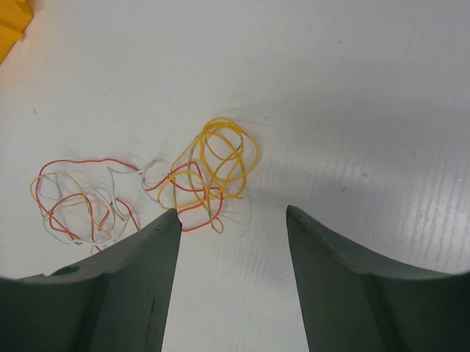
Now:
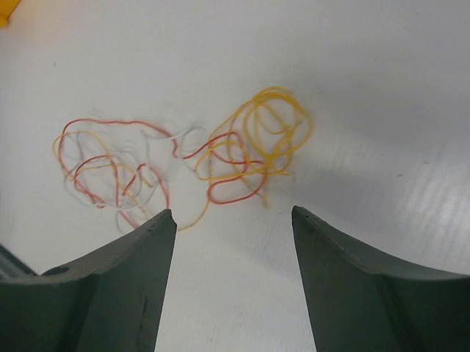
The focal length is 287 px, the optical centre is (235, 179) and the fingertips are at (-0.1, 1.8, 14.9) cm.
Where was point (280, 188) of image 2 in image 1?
[238, 211]
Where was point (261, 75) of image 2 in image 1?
[211, 107]
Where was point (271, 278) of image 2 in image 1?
[239, 300]
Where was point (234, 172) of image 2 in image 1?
[196, 199]
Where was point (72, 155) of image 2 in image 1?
[48, 195]
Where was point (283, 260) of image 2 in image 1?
[249, 282]
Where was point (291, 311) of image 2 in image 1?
[264, 330]
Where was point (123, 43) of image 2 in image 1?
[94, 88]
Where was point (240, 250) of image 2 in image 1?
[208, 275]
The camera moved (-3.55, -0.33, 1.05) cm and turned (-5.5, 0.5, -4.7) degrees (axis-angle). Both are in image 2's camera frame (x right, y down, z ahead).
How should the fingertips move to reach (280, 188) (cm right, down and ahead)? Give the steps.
In image 1: (238, 211)
Lens distortion: small
Corrected for the turn = (238, 211) rotated by (5.5, -0.5, 4.7) degrees = (234, 183)
Disparity in x = 234 - 280 = -46 px
Pixels from centre = 234 - 235 = -1 px
Depth = (focal length * move right - pixels from centre * move ahead) / disparity = (287 * (-3.55) - (-1) * 1.05) / (-46) = (-1018.85 - (-1.05)) / (-46) = -1017.8 / (-46) = 22.1 cm
Right of the camera = (x - centre x) * depth / focal length = (280 - 235) * 22.1 / 287 = 3.5 cm
Down from the camera = (y - centre y) * depth / focal length = (188 - 179) * 22.1 / 287 = 0.7 cm
Offset = (right, down, depth) - fingertips = (3.5, 0.7, 22.1) - (-0.1, 1.8, 14.9) = (3.6, -1.1, 7.2) cm
Between the fingers? no
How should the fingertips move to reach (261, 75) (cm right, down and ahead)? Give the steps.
In image 1: (211, 107)
Lens distortion: small
Corrected for the turn = (211, 107) rotated by (5.5, -0.5, 4.7) degrees = (215, 75)
Disparity in x = 215 - 261 = -46 px
Pixels from centre = 215 - 235 = -20 px
Depth = (focal length * move right - pixels from centre * move ahead) / disparity = (287 * (-3.55) - (-20) * 1.05) / (-46) = (-1018.85 - (-21)) / (-46) = -997.85 / (-46) = 21.7 cm
Right of the camera = (x - centre x) * depth / focal length = (261 - 235) * 21.7 / 287 = 2.0 cm
Down from the camera = (y - centre y) * depth / focal length = (75 - 179) * 21.7 / 287 = -7.9 cm
Offset = (right, down, depth) - fingertips = (2.0, -7.9, 21.7) - (-0.1, 1.8, 14.9) = (2.1, -9.7, 6.8) cm
Between the fingers? no
